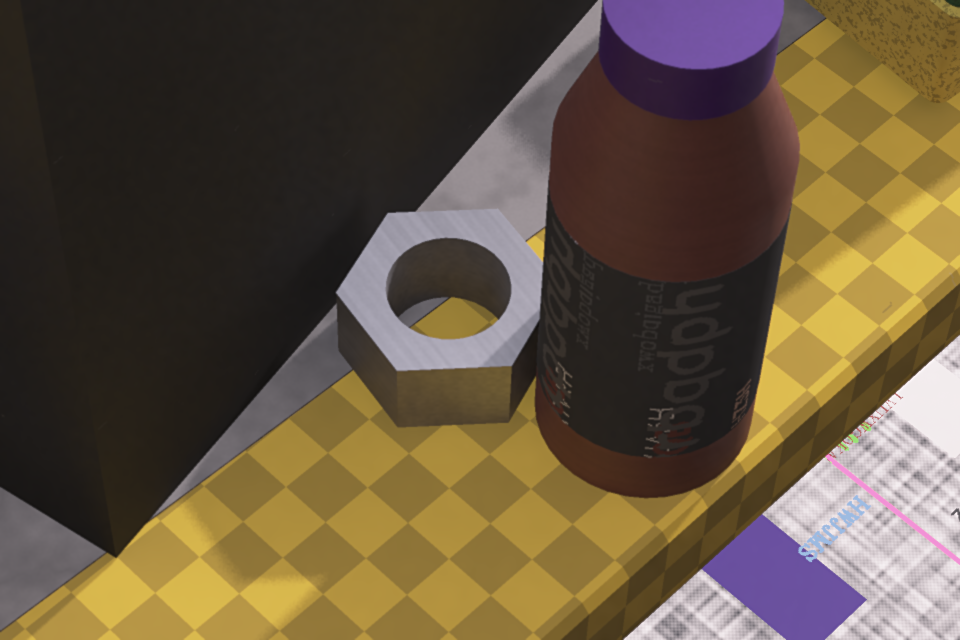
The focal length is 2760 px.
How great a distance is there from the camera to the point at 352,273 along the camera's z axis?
0.55 meters

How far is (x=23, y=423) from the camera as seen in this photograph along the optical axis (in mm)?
510

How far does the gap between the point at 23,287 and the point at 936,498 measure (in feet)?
3.58

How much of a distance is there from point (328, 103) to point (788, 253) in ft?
0.38

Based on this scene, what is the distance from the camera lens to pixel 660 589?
1.811 feet

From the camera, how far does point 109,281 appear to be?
470 millimetres

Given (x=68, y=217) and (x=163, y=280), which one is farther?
(x=163, y=280)

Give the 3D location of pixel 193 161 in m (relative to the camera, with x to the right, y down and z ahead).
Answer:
(-0.049, -0.027, 0.476)

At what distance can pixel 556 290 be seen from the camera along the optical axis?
1.660 feet

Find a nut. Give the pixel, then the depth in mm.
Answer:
[433, 270], 560 mm

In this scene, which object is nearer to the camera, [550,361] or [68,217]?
[68,217]

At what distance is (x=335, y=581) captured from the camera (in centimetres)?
52.9

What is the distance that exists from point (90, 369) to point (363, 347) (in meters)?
0.08

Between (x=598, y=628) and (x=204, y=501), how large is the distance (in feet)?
0.27

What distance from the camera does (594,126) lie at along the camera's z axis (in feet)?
1.54

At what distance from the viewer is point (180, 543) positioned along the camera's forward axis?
1.750ft

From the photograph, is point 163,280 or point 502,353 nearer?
point 163,280

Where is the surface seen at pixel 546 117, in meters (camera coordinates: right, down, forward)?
(0.014, -0.044, 0.596)
